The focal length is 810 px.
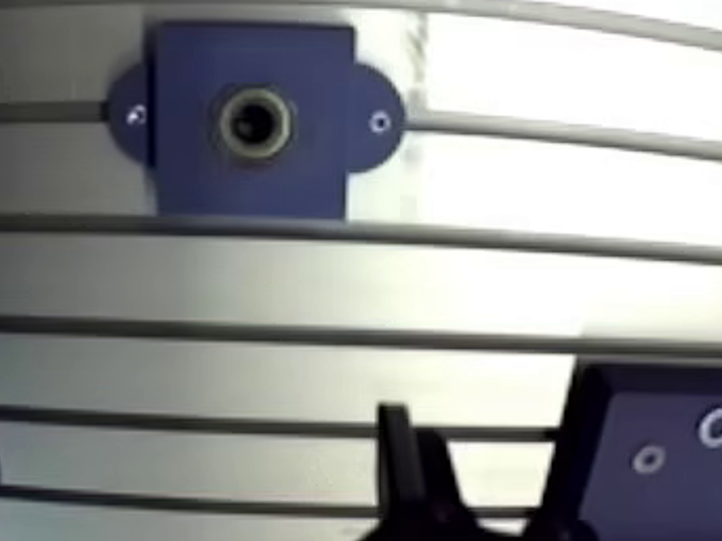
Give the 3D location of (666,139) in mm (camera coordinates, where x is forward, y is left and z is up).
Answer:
(341, -137, 60)

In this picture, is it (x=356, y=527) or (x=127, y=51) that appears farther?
(x=356, y=527)

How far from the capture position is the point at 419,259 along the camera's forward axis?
1.152 feet

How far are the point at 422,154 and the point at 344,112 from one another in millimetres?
47

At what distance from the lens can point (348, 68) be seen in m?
0.295

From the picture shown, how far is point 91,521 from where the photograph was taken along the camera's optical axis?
1.297 feet

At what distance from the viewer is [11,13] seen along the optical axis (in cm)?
30.0

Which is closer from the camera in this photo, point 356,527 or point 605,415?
point 605,415

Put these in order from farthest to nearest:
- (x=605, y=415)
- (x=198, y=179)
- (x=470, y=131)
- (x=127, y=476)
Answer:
(x=127, y=476)
(x=605, y=415)
(x=470, y=131)
(x=198, y=179)

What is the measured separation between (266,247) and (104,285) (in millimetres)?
75

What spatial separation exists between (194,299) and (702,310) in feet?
0.787

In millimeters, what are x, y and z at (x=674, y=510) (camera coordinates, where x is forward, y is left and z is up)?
(403, -172, -128)

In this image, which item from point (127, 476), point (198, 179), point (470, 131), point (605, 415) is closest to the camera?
point (198, 179)

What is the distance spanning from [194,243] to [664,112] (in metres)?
0.212

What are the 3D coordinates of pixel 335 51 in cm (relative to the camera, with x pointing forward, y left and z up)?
(29.3, 0.9, 8.1)

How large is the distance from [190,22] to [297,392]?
175 mm

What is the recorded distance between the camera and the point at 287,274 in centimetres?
35.0

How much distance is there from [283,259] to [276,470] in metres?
0.111

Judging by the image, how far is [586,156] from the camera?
13.25 inches

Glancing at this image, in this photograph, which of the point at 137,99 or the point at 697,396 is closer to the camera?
the point at 137,99

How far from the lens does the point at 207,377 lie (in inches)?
14.47

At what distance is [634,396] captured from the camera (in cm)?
37.5

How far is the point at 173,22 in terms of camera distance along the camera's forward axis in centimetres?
29.8
